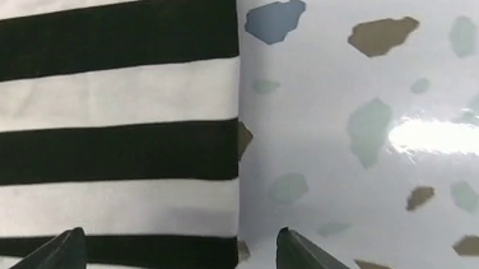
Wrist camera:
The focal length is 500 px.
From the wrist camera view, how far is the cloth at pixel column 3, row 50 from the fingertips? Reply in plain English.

That's about 0.088 m.

